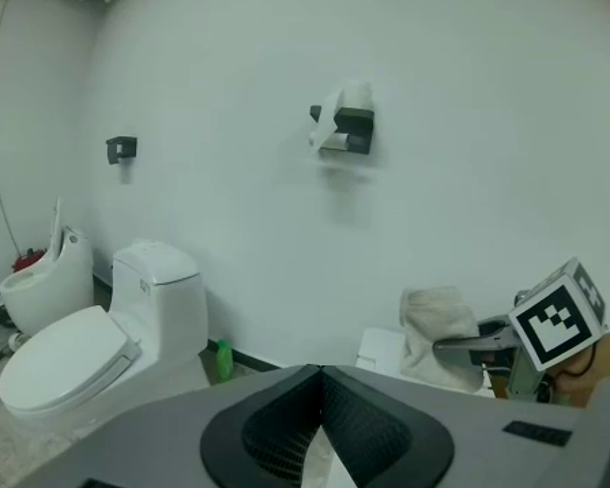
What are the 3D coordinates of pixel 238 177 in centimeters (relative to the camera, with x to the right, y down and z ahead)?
(-24.3, -24.4, 73.3)

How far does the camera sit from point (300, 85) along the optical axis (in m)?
0.593

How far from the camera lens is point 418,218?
1.888 feet

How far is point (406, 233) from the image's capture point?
1.956 feet

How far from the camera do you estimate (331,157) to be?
0.619 metres

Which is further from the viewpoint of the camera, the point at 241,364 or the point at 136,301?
the point at 241,364

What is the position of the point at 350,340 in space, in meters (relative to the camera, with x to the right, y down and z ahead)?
(0.175, 0.374, 0.735)

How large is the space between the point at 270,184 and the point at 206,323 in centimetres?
54.4

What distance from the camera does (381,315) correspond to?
0.675m

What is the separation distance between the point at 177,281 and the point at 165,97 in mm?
872

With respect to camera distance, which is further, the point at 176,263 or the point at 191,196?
the point at 191,196

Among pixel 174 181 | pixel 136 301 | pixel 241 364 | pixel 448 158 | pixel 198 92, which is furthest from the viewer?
pixel 241 364

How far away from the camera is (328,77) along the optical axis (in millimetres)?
560

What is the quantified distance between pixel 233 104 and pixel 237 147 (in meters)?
0.172

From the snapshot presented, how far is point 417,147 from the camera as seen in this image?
53.3 centimetres

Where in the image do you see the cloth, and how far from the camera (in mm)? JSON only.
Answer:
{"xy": [436, 319], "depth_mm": 215}

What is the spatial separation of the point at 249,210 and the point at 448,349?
71.2 centimetres

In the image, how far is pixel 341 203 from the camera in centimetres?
64.1
